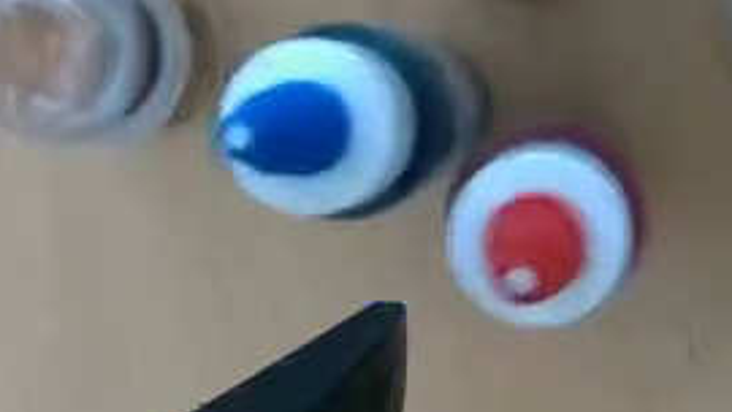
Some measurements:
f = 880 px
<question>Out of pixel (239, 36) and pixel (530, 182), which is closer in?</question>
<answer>pixel (530, 182)</answer>
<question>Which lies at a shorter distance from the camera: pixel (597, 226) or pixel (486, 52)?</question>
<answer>pixel (597, 226)</answer>
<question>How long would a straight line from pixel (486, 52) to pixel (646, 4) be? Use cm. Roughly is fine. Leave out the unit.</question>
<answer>4</answer>
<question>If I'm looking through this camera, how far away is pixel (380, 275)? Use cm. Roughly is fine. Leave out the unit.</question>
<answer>23</answer>
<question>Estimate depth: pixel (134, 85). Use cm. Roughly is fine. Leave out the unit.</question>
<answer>19</answer>
